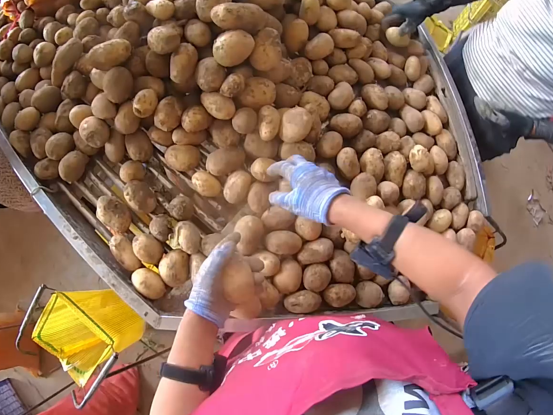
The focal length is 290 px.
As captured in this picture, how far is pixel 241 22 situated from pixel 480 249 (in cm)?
82.8

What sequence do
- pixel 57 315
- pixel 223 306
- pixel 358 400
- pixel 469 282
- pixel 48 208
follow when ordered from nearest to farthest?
pixel 358 400, pixel 469 282, pixel 223 306, pixel 48 208, pixel 57 315

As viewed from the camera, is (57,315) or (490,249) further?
(490,249)

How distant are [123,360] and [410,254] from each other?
4.650ft

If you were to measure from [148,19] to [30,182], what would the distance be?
1.337 feet

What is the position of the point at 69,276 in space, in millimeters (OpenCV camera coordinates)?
(-1114, 361, 1255)

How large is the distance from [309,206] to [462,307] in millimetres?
242

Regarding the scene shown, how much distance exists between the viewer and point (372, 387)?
0.573 feet

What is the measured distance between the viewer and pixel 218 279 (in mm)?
375

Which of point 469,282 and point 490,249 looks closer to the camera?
point 469,282

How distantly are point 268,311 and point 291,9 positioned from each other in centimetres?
65.4

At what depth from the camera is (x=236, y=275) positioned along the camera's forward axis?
38.9cm

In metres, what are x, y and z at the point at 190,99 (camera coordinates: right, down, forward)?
(-0.163, -0.213, 0.524)

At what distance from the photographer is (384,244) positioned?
1.134ft

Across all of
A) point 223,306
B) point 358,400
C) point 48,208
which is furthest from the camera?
point 48,208

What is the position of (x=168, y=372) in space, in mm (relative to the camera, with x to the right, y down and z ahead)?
(-137, 213, 315)

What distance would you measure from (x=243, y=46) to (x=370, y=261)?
391mm

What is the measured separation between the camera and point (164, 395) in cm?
29.1

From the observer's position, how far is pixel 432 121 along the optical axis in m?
0.593

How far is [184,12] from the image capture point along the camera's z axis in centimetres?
43.8

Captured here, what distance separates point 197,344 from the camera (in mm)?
339

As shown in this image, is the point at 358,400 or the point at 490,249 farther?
the point at 490,249

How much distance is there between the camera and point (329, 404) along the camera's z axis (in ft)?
0.581
